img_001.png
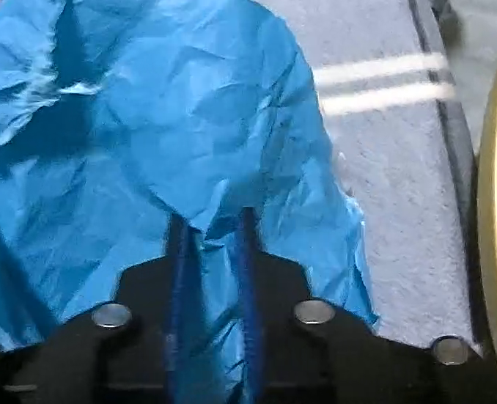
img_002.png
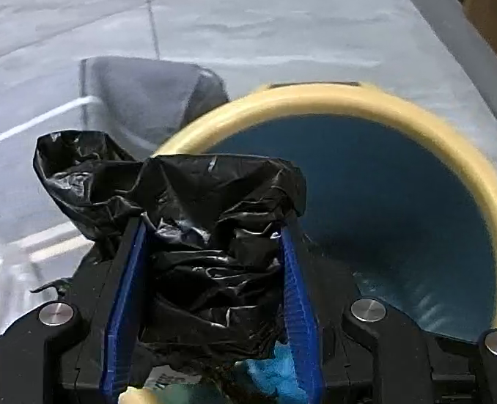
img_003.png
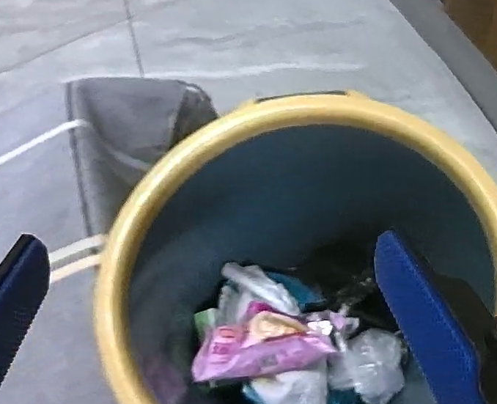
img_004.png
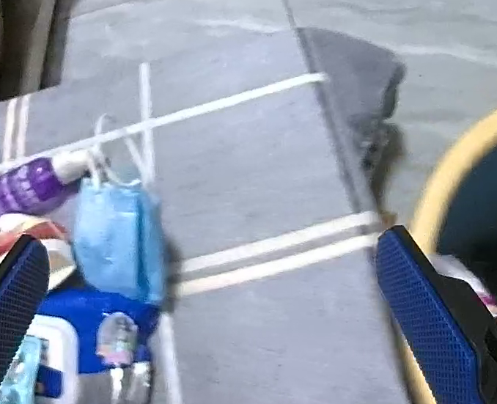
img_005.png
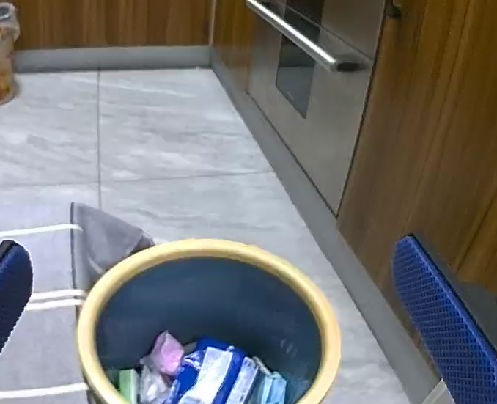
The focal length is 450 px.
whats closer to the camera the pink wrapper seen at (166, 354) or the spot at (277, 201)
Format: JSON {"result": "pink wrapper seen at (166, 354)"}
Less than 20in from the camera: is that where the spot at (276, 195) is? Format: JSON {"result": false}
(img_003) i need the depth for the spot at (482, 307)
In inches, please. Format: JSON {"result_in": 3.2}
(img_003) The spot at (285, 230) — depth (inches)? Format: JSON {"result_in": 16.7}
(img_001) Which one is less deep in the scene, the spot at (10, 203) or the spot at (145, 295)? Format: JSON {"result": "spot at (145, 295)"}
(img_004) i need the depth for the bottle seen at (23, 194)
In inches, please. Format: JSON {"result_in": 11.8}
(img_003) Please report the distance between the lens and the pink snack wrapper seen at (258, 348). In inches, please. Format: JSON {"result_in": 13.3}
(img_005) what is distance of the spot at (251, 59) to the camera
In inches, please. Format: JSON {"result_in": 48.6}
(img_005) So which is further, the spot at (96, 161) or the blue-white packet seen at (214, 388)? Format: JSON {"result": "spot at (96, 161)"}
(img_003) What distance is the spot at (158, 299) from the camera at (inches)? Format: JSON {"result_in": 12.9}
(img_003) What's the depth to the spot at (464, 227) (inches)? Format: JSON {"result_in": 11.0}
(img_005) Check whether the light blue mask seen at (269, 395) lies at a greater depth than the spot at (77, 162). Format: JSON {"result": false}
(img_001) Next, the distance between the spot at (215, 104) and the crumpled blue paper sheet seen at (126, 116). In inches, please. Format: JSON {"result_in": 1.1}
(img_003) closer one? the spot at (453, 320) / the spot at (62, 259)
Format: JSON {"result": "spot at (453, 320)"}
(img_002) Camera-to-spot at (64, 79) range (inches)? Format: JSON {"result_in": 15.2}
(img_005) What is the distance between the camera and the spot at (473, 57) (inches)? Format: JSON {"result_in": 18.5}
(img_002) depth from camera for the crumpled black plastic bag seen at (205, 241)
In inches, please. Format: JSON {"result_in": 4.5}
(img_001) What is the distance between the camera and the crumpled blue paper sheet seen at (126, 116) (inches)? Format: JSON {"result_in": 5.0}
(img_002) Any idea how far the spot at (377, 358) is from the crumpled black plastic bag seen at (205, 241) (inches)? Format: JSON {"result_in": 2.2}
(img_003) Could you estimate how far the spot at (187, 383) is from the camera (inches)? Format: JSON {"result_in": 13.4}
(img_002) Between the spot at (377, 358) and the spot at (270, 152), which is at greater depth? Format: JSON {"result": "spot at (270, 152)"}
